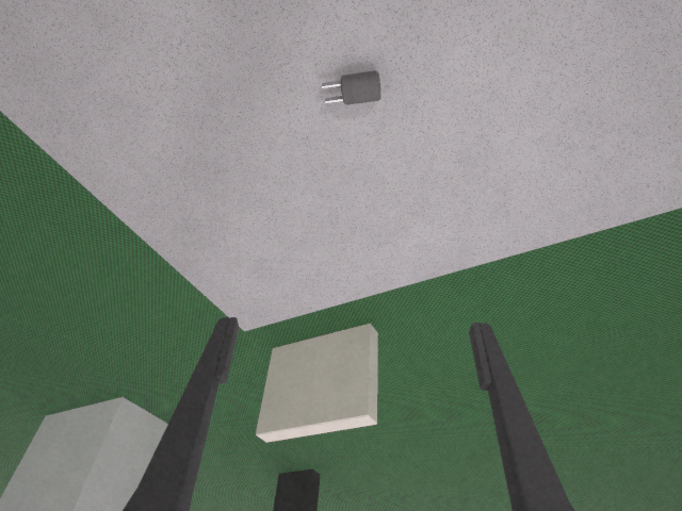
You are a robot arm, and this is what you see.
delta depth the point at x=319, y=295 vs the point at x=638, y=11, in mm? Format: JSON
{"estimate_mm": 245}
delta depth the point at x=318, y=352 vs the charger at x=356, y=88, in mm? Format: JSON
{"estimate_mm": 1316}
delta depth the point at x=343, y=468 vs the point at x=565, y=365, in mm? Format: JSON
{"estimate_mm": 932}
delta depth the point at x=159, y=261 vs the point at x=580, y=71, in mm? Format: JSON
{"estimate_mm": 1132}
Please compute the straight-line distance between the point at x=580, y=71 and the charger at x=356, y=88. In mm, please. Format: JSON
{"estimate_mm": 173}
